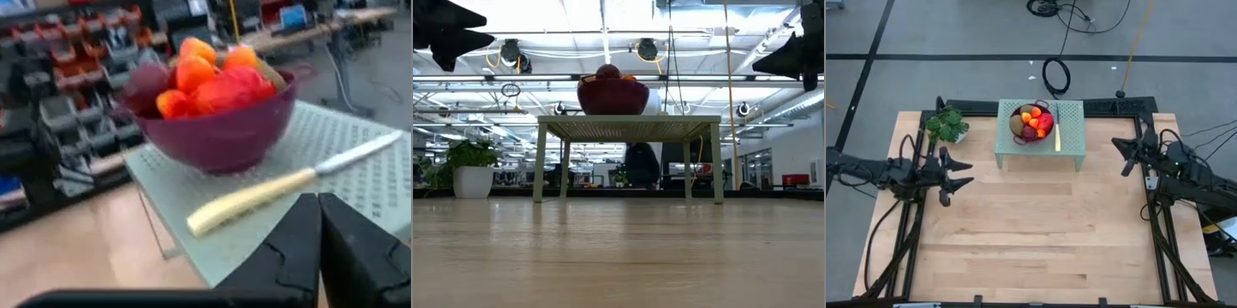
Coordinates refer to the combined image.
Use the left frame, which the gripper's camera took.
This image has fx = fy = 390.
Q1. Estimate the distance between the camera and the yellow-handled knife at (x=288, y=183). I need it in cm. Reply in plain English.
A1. Looking through the camera, the yellow-handled knife at (x=288, y=183) is about 30 cm away.

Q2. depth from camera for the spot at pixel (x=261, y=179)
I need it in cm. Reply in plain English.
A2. The distance between the lens and the spot at pixel (x=261, y=179) is 34 cm.

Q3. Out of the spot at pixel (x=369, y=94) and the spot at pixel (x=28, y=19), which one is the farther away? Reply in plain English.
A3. From the camera's viewpoint, the farther of the spot at pixel (x=369, y=94) and the spot at pixel (x=28, y=19) is the spot at pixel (x=369, y=94).

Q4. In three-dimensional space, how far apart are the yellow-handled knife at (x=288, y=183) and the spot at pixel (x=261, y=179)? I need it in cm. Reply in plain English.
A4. The Euclidean distance from the yellow-handled knife at (x=288, y=183) to the spot at pixel (x=261, y=179) measures 4 cm.

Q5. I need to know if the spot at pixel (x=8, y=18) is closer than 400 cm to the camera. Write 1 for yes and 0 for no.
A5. 1

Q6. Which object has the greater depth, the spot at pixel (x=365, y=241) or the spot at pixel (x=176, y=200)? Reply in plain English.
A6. Between the spot at pixel (x=176, y=200) and the spot at pixel (x=365, y=241), the one that lies farther from the camera is the spot at pixel (x=176, y=200).

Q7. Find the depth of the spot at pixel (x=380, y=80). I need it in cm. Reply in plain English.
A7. The estimated depth of the spot at pixel (x=380, y=80) from the camera is 363 cm.

